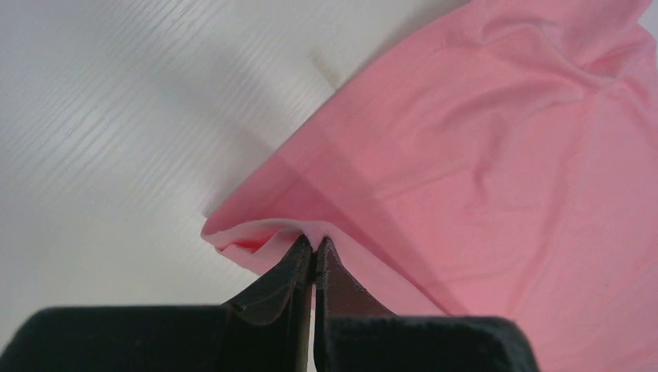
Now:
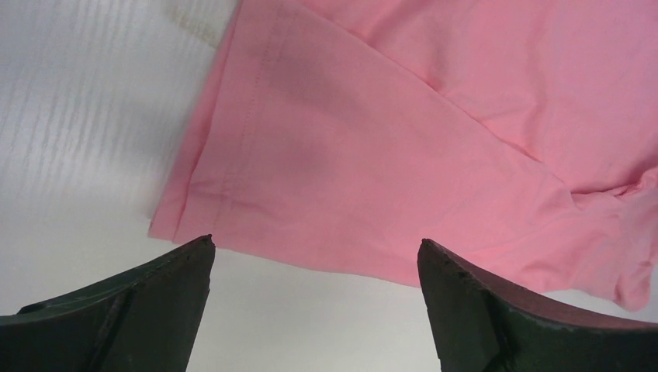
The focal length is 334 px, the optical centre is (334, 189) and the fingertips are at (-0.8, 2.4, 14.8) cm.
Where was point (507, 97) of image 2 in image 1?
[535, 195]
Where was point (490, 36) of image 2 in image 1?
[535, 142]
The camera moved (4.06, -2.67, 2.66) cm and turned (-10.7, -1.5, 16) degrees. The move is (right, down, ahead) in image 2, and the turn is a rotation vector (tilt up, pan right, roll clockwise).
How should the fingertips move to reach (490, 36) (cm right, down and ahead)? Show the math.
Match in image 1: (535, 142)
Lens distortion: small
With the camera's turn undone = (535, 142) rotated by (10.7, 1.5, -16) degrees = (529, 15)
Disparity in x = 529 - 490 = 39 px
Pixels from centre = 529 - 334 = 195 px
Depth = (focal length * move right - pixels from centre * move ahead) / disparity = (334 * 4.06 - 195 * 2.66) / 39 = (1356.04 - 518.7) / 39 = 837.34 / 39 = 21.5 cm
Right of the camera: about 10.2 cm
Down from the camera: about -10.0 cm
Offset = (right, down, depth) - fingertips = (10.2, -10.0, 21.5) - (-0.8, 2.4, 14.8) = (11.0, -12.4, 6.7) cm
Would closing now pinch that exact spot? no
